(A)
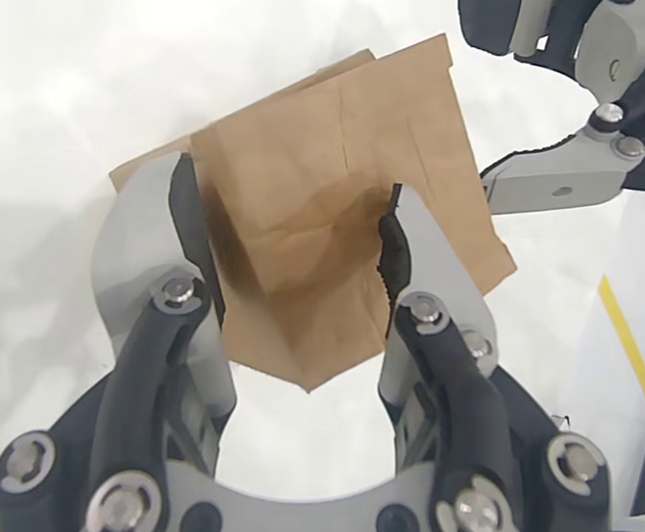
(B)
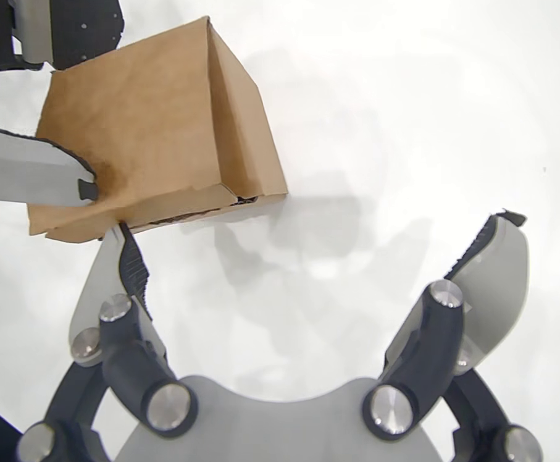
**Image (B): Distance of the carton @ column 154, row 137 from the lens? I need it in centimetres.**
It's 10.3cm away.

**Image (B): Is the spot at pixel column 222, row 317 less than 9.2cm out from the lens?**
No.

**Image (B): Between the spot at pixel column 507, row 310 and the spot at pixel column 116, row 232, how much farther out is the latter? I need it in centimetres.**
It's 4.0cm deeper.

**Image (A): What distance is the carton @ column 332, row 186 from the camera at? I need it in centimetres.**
Close to 12.7cm.

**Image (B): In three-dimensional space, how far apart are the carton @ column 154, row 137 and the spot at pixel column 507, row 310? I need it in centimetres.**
My estimate is 11.8cm.

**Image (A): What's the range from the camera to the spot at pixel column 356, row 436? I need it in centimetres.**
Roughly 25.8cm from the viewpoint.

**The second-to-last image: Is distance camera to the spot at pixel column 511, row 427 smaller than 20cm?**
Yes.

